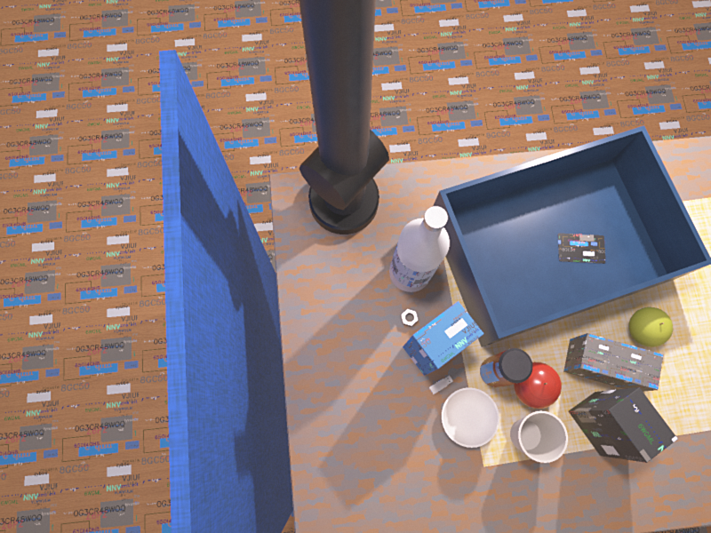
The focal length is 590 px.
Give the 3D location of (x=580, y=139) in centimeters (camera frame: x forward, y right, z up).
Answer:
(212.3, 80.8, 45.4)

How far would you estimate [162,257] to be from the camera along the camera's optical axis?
6.492 ft

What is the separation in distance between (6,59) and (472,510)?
86.52 inches

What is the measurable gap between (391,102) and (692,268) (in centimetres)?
138.8

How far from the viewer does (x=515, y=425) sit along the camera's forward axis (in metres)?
0.97

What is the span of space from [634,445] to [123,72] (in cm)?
203.5

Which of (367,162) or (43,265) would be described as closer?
(367,162)

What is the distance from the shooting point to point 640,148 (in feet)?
3.41

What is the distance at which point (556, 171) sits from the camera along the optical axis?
108.4 centimetres

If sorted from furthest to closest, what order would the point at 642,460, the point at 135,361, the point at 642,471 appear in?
the point at 135,361 → the point at 642,471 → the point at 642,460

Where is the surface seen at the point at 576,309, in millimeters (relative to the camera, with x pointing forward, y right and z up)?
(939, 350, -68)

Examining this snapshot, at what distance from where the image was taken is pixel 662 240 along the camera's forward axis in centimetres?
106.1

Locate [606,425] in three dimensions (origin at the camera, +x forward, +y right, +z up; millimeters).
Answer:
(901, 383, -243)

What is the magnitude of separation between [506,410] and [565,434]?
11.7cm

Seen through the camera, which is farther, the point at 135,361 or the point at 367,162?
the point at 135,361

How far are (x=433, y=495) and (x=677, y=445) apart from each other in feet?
1.40

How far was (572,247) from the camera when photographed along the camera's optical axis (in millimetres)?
1086

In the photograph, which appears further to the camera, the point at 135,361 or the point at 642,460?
the point at 135,361

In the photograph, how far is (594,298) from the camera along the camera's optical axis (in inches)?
41.91

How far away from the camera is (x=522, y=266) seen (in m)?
1.08

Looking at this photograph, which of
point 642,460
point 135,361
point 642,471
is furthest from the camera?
point 135,361

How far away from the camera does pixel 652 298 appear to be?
1070 millimetres

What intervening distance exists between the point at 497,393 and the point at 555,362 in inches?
4.70
